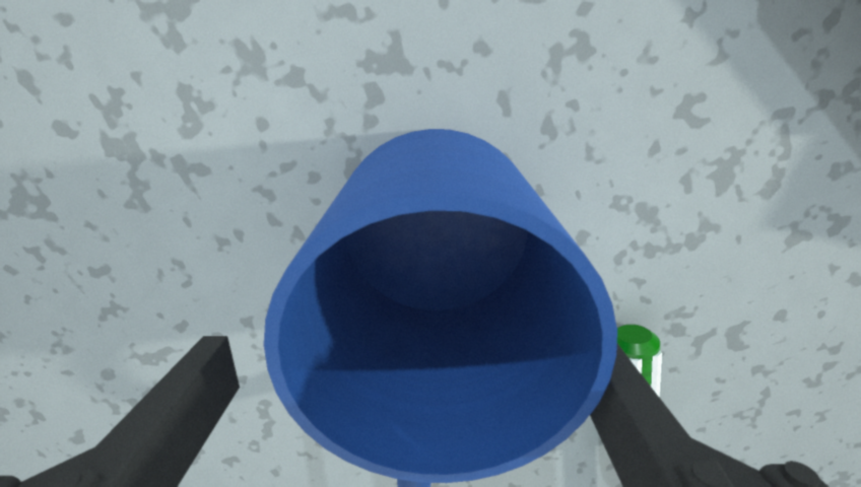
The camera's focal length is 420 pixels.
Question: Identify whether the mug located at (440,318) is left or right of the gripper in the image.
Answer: right

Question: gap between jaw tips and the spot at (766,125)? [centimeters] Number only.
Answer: 14.6

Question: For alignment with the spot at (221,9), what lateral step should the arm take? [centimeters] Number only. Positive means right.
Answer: -5.8

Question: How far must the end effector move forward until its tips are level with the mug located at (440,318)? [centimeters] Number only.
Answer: 4.5

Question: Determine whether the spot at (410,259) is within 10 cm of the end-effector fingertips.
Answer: yes

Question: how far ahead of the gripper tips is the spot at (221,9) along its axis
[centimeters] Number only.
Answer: 5.1

